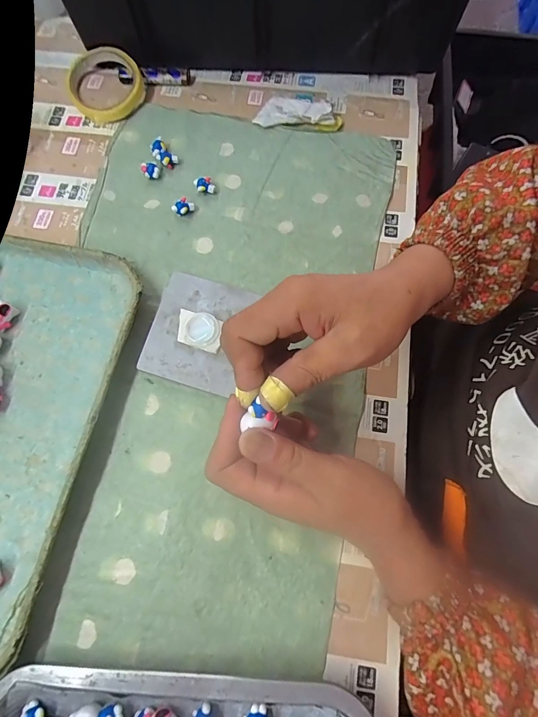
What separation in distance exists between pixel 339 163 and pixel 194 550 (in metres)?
0.388

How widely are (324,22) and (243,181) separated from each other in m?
0.180

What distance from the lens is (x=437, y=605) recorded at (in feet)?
0.703

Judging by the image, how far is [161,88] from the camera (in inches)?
16.00

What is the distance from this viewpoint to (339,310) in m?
0.207

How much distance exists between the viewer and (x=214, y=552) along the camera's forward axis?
275mm

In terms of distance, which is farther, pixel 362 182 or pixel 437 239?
pixel 362 182

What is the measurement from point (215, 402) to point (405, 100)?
1.305ft

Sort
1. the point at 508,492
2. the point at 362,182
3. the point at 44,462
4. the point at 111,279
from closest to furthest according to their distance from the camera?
the point at 508,492, the point at 44,462, the point at 111,279, the point at 362,182

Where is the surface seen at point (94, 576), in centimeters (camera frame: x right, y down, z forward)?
(-13.1, 16.4, 26.9)

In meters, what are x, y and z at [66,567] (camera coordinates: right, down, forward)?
(-0.155, 0.160, 0.274)

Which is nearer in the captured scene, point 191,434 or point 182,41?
point 191,434

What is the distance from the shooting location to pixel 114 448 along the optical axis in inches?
11.78

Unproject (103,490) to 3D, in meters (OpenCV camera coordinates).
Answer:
(-0.134, 0.106, 0.289)

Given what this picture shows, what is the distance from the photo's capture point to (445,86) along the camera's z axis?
0.661 metres

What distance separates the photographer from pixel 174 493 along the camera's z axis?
288 millimetres

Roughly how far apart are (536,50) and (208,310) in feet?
2.925

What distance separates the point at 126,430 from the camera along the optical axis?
30.4 centimetres

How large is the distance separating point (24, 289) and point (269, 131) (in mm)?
297

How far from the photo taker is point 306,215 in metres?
0.364

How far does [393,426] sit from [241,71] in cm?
42.5

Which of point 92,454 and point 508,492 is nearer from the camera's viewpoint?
point 508,492

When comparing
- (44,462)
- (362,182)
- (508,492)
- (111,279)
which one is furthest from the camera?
(362,182)
